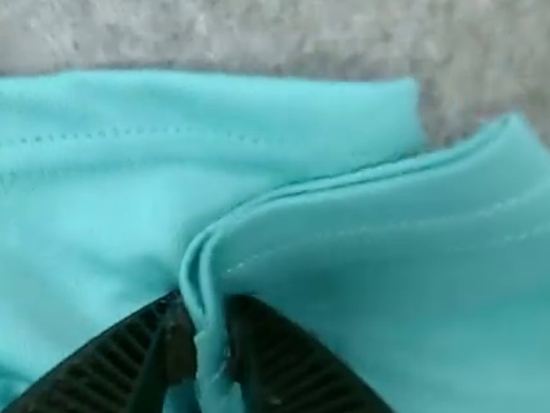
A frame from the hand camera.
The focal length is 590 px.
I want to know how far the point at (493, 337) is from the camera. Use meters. Somewhere near 0.126 m.
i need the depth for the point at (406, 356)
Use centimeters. About 12.5 cm from the camera.
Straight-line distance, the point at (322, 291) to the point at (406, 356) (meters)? Best guess: 0.023 m.
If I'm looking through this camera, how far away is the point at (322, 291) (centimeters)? 11.9 cm.
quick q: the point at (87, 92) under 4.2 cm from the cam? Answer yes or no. No.
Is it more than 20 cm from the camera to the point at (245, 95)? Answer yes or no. No.
